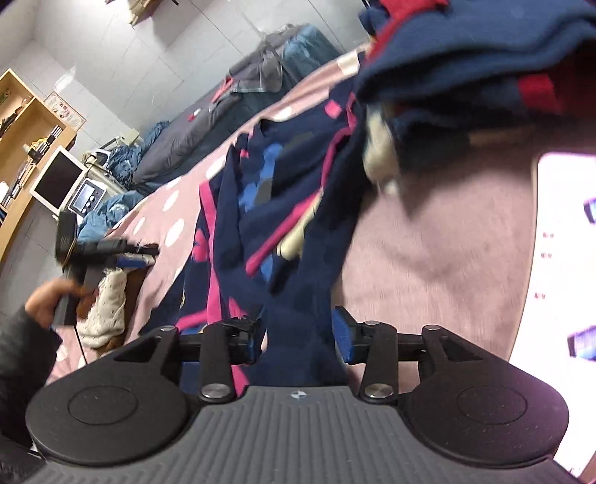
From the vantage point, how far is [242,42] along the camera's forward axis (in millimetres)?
1301

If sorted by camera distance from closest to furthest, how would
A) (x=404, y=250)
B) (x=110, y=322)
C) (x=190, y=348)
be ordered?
(x=190, y=348), (x=404, y=250), (x=110, y=322)

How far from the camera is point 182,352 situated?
0.09 m

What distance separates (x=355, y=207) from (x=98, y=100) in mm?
3195

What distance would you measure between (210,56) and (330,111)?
163.3 cm

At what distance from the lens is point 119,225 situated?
89.5 cm

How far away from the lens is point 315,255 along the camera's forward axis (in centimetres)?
22.3

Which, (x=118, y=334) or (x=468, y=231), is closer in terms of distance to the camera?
(x=468, y=231)

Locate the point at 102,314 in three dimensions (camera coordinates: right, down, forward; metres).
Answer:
(-0.408, 0.139, 0.446)

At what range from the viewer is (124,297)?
19.67 inches

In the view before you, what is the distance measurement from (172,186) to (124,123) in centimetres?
234.8

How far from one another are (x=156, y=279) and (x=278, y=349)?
412 millimetres

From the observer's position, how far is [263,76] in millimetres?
868

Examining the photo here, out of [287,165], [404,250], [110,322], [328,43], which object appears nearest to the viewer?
[404,250]

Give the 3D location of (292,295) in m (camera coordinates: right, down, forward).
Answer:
(-0.008, 0.038, 0.215)

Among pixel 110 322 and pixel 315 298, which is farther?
pixel 110 322

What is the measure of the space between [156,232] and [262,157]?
0.40 m

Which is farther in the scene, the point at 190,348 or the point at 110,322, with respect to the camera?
the point at 110,322

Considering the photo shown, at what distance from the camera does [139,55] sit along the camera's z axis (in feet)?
4.90

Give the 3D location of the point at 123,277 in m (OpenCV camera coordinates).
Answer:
(-0.387, 0.068, 0.510)

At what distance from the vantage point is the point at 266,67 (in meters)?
0.85

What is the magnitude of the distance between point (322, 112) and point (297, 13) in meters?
1.20

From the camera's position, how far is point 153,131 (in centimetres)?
199.2
